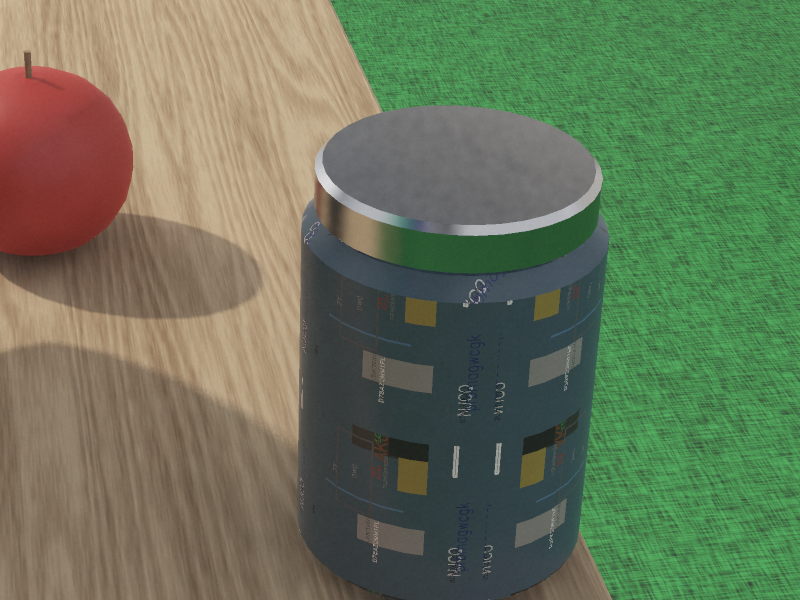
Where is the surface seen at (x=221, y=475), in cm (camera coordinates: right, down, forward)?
(-5.6, 5.5, 61.2)

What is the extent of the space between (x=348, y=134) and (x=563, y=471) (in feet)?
0.369

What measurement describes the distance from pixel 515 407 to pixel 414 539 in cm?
5.0

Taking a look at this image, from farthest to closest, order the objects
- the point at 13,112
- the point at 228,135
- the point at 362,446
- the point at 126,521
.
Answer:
the point at 228,135 > the point at 13,112 > the point at 126,521 > the point at 362,446

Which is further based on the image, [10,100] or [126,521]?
[10,100]

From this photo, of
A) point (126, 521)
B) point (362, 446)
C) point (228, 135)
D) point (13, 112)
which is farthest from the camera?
point (228, 135)

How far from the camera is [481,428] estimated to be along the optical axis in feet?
1.713

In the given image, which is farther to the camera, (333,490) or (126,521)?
(126,521)

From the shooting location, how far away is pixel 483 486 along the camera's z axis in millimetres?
532

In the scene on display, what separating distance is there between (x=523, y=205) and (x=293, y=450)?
154 millimetres

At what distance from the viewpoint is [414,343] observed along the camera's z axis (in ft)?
1.671

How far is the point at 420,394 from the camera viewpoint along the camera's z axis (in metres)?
0.517

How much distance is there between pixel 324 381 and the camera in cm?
53.5

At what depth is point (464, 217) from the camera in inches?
19.69

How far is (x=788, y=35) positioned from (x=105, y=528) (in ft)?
8.835

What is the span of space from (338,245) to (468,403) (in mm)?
55

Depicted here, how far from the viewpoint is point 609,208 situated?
101.30 inches

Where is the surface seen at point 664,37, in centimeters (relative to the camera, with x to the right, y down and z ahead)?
(42.4, -42.0, 310.6)

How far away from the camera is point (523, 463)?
533mm

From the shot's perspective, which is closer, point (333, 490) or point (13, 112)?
point (333, 490)

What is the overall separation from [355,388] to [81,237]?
22.1cm

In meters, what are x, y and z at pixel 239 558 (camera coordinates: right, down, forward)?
(-0.048, 0.077, 0.576)

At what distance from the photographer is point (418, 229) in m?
0.497
